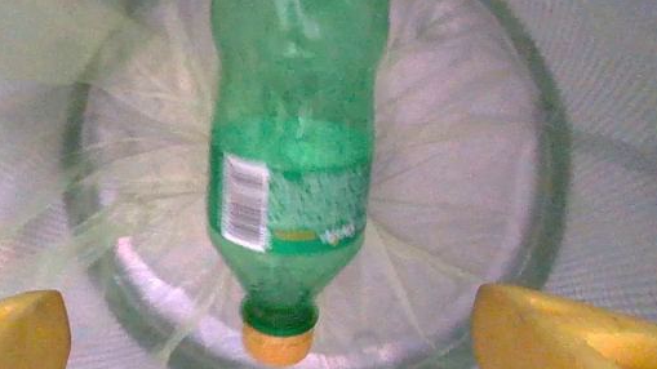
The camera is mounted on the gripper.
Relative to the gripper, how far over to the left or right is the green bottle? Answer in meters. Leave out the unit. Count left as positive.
-0.011

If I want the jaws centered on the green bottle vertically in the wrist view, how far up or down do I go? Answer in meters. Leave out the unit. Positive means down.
-0.028

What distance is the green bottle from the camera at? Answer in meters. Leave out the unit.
0.174

